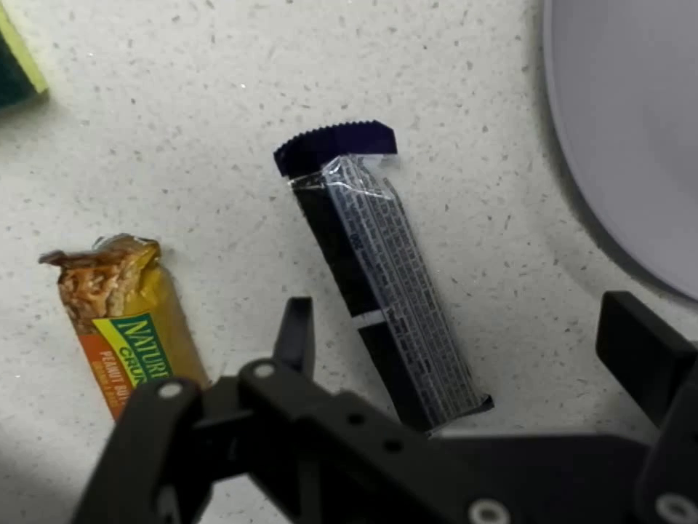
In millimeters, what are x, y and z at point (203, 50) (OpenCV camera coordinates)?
(-54, -78, 199)

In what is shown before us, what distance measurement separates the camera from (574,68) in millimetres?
189

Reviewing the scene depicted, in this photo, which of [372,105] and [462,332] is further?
[462,332]

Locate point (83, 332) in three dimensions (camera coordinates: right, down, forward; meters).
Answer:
(-0.111, 0.030, 0.226)

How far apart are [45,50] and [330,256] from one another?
0.132 meters

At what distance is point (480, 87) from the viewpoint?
0.200 metres

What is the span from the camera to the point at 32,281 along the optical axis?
9.46 inches

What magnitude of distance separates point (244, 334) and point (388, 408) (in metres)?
0.079

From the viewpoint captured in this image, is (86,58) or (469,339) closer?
(86,58)

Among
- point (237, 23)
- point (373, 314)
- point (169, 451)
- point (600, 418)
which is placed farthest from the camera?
point (600, 418)

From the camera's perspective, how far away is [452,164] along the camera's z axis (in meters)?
0.212

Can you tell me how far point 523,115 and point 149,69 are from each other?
143 mm

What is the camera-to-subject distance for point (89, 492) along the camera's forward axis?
0.084 metres

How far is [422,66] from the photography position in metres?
0.197

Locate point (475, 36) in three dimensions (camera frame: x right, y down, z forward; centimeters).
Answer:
(4.6, -8.2, 19.2)

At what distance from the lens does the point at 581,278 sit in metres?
0.229

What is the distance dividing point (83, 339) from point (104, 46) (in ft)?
0.389

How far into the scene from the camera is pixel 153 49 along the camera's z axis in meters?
0.199

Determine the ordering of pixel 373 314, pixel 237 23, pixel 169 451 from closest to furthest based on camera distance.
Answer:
pixel 169 451 → pixel 237 23 → pixel 373 314

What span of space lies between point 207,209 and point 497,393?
0.158m

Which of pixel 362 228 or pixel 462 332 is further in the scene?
pixel 462 332

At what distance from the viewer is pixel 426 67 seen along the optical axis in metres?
0.198

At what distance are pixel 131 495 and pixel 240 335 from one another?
164mm
